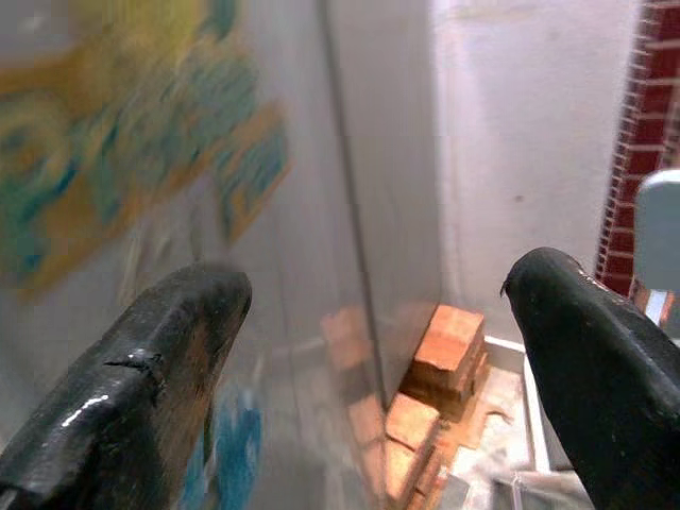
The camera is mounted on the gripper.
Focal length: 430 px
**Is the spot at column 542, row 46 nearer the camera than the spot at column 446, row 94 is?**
yes

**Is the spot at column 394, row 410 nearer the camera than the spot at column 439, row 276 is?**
yes

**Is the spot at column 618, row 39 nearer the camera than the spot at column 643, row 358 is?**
no

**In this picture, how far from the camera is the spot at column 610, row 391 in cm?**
6.7 cm

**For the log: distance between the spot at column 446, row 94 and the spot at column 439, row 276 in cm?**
38.5 cm

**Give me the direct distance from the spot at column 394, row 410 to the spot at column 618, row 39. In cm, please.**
69.8 cm

